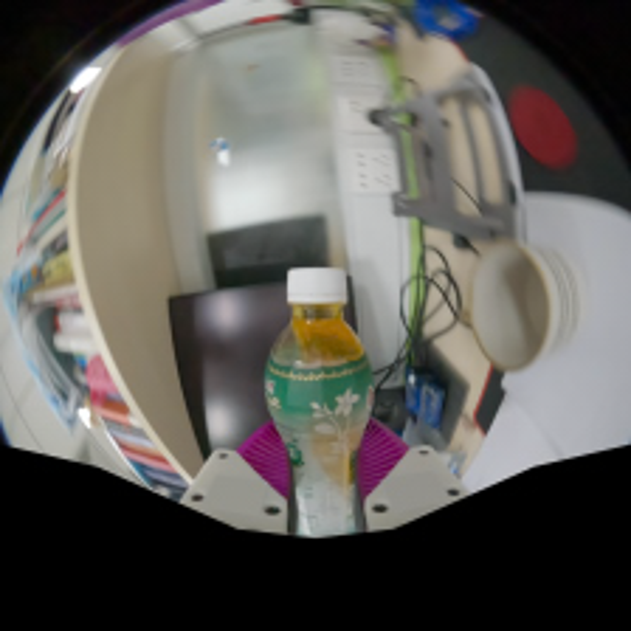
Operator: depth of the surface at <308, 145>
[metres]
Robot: About 0.357 metres from the camera.
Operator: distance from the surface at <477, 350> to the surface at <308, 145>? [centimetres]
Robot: The distance is about 42.5 centimetres.
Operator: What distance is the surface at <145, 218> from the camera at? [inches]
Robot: Its depth is about 11.7 inches.
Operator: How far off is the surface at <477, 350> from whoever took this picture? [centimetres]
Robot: Approximately 28.3 centimetres.
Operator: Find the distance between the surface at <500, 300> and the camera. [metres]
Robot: 0.154 metres.
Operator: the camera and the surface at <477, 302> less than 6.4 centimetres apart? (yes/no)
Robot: No.
